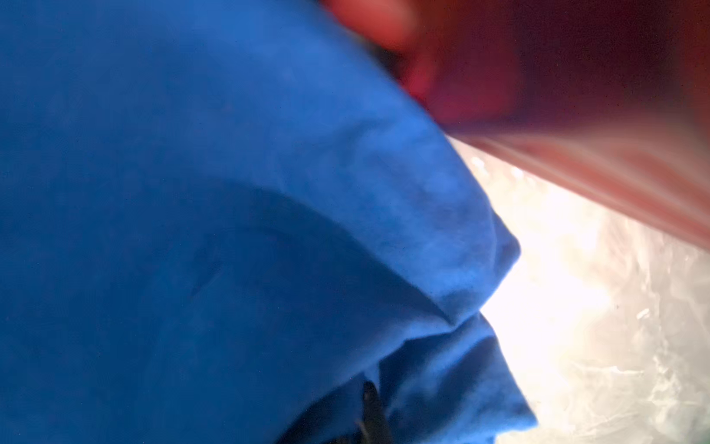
the spot at pixel [691, 249] rearward offset from the spot at pixel [562, 199] - 5.0 cm
